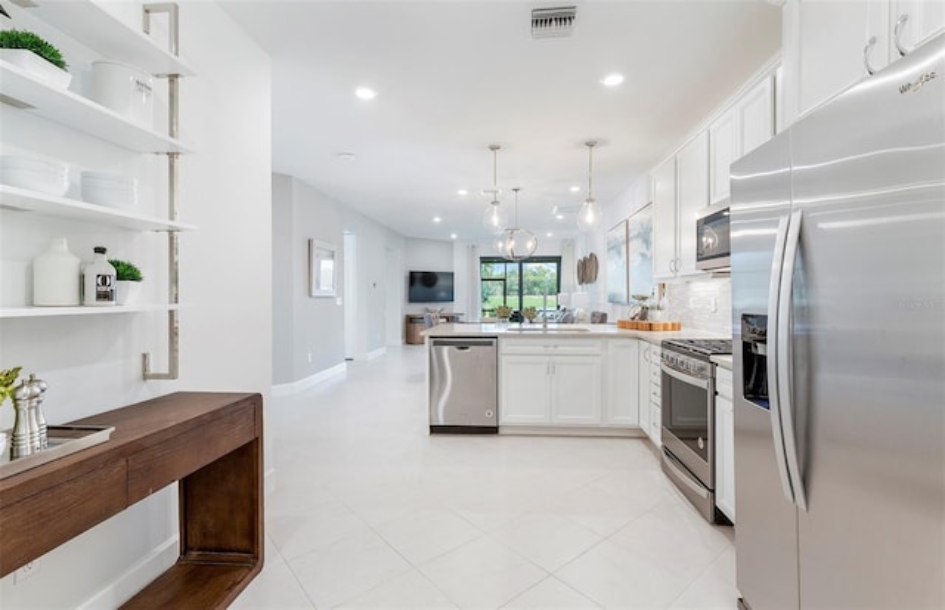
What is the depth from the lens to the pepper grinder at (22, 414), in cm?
122.1
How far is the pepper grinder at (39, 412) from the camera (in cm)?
126.2
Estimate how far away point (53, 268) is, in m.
1.406
